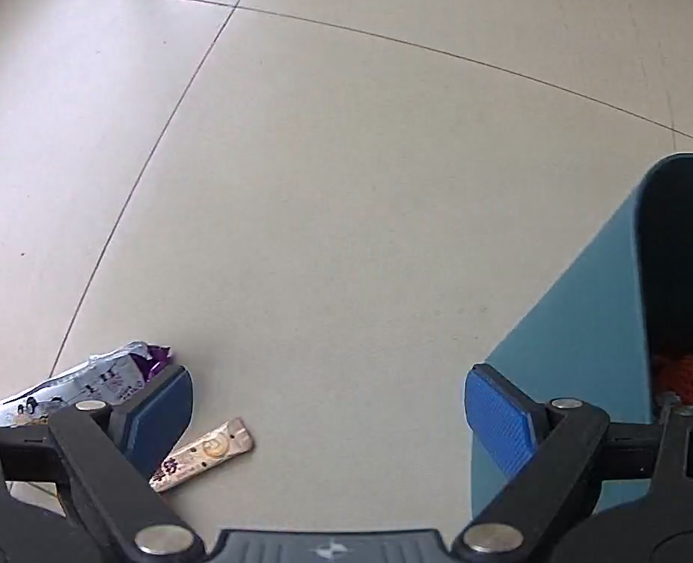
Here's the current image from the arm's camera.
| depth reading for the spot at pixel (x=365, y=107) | 558 millimetres |
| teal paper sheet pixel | not in this picture |
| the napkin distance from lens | no napkin in view |
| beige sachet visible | yes |
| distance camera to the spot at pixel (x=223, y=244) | 483 millimetres |
